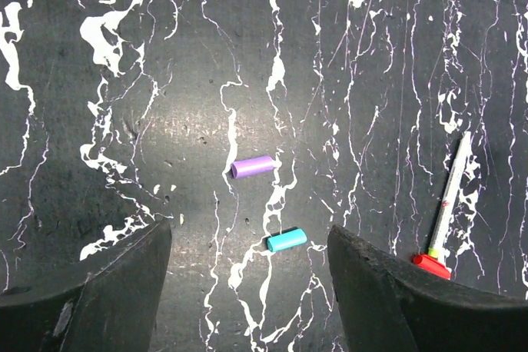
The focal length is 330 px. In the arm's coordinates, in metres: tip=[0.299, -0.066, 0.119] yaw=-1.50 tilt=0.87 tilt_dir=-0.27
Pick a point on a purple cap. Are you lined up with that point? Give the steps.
Purple cap: at (249, 167)
Where the gripper would land, going straight down: (198, 204)
Offset right in the picture ≈ 0.037 m
Offset up in the picture ≈ 0.027 m
Picture right, in the arm's axes = (cos(yaw), sin(yaw)) = (cos(-1.50), sin(-1.50)) = (0.071, -0.997)
Picture up, in the arm's axes = (-sin(yaw), cos(yaw)) = (0.997, 0.071)
Move = offset right * picture right + offset up * picture up = 0.037 * (0.071, -0.997) + 0.027 * (0.997, 0.071) = (0.030, -0.035) m
Goal = tip + move = (0.299, -0.066) + (0.030, -0.035) = (0.329, -0.101) m
Length of the move = sqrt(0.030^2 + (-0.035)^2) = 0.046 m
Lined up (within 0.02 m)? 0.046 >= 0.02, so no
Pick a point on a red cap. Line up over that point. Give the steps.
Red cap: at (430, 261)
Where the gripper would land, going straight down: (198, 204)
Offset right in the picture ≈ 0.225 m
Offset up in the picture ≈ -0.065 m
Picture right, in the arm's axes = (cos(yaw), sin(yaw)) = (cos(-1.50), sin(-1.50)) = (0.071, -0.997)
Picture up, in the arm's axes = (-sin(yaw), cos(yaw)) = (0.997, 0.071)
Move = offset right * picture right + offset up * picture up = 0.225 * (0.071, -0.997) + (-0.065) * (0.997, 0.071) = (-0.049, -0.229) m
Goal = tip + move = (0.299, -0.066) + (-0.049, -0.229) = (0.250, -0.295) m
Length of the move = sqrt((-0.049)^2 + (-0.229)^2) = 0.234 m
Already lined up (within 0.02 m)? 0.234 >= 0.02, so no
